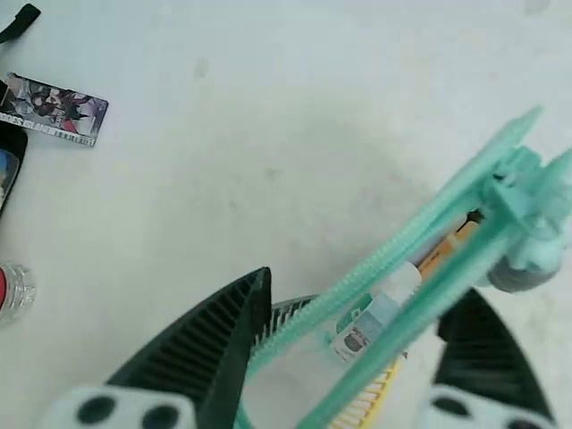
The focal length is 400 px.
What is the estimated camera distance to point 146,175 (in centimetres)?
37.2

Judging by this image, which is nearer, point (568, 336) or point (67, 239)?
point (568, 336)

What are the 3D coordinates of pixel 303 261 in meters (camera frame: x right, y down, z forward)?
(0.018, 0.043, 0.335)

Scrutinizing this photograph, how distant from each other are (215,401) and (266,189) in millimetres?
278

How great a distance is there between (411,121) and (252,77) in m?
0.150

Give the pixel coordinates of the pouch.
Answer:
(420,296)

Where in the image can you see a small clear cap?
(11, 290)

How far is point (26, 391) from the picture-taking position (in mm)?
367

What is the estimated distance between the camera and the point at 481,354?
0.093 m

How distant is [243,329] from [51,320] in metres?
0.335

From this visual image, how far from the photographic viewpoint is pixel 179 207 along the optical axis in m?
0.367

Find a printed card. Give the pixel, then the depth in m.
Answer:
(56, 109), 0.344 m

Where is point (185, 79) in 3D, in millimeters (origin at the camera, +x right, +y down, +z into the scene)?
(-90, -123, 384)

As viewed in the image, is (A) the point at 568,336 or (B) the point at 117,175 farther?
(B) the point at 117,175

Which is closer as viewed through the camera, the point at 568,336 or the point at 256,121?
the point at 568,336

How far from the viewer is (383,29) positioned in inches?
13.77

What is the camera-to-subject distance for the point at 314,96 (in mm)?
361

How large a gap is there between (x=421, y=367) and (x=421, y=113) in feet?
0.635

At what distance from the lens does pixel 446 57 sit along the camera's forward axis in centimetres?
32.8

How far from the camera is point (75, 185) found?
0.393 meters
